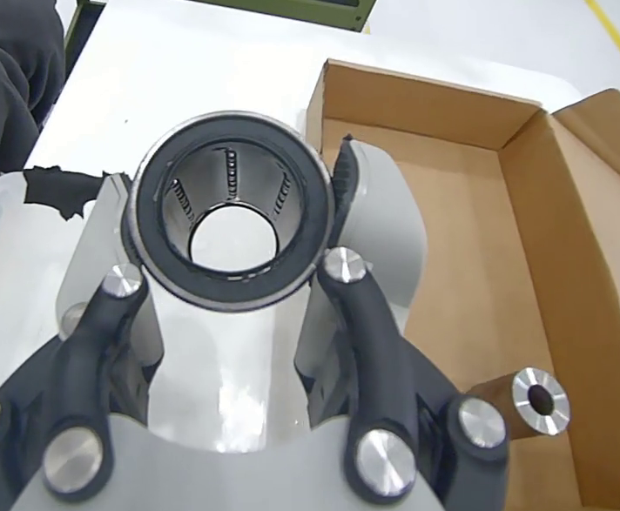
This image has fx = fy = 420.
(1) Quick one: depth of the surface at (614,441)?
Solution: 30.9 cm
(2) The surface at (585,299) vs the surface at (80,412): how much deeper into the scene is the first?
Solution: 27.8 cm
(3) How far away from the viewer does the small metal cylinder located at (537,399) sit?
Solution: 30.0 cm
